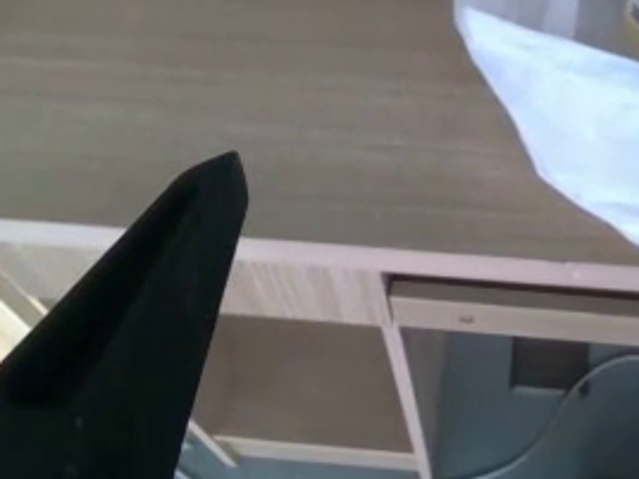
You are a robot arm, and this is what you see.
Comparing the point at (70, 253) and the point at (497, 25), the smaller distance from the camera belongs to the point at (497, 25).
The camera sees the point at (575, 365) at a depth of 1.121 m.
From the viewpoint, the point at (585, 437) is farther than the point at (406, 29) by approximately 0.505 m.
